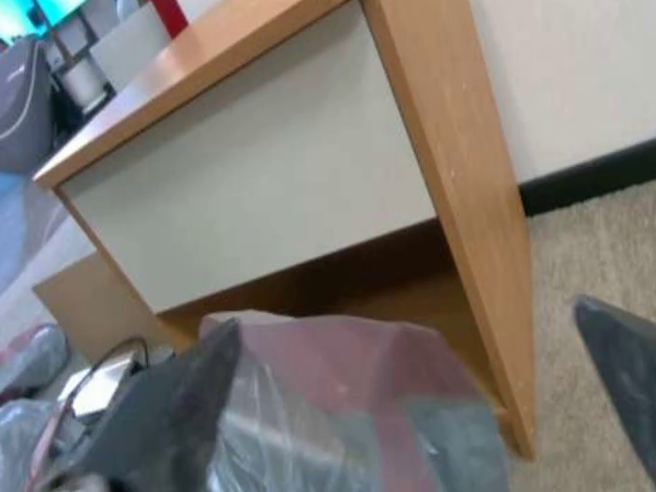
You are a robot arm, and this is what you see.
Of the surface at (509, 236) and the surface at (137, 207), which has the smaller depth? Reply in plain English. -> That would be the surface at (137, 207).
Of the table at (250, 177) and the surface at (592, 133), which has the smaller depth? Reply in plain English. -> That would be the table at (250, 177).
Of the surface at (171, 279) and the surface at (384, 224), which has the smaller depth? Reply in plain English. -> That would be the surface at (384, 224).
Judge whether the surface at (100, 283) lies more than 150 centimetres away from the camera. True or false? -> false
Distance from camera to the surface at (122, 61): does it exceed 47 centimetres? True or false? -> true
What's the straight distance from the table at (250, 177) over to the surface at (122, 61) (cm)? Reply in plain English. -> Straight line: 86.5 centimetres.
